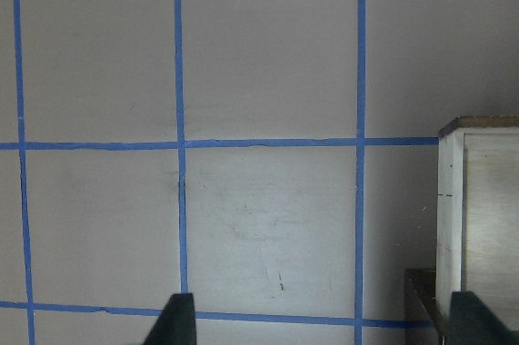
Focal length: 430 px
- In which direction and by how much should the end effector translate sideways to align with the point at x=503, y=221 in meters? Answer in a sentence.
- For the fingers to line up with the point at x=503, y=221, the hand should shift 0.185 m to the right.
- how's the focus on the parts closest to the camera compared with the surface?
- the dark fingertips up close are blurry, while the surface behind them is fairly sharp.
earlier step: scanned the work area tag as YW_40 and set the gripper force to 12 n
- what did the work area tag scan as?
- the work area tag scanned as YW_40.
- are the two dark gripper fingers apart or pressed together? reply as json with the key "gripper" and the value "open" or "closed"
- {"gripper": "open"}
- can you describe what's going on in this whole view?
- a pale, slightly marked surface is divided into squares by blue lines. at the right edge there's a boxy object with white sides and brown edges, only partly in view. two dark fingertips poke in at the bottom.
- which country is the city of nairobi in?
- kenya
- Determine the axial distance between the fingertips and the point at x=503, y=221. (in meters) Answer in a sentence.
- The fingertips would draw even with the point at x=503, y=221 after a forward move of 0.249 m.
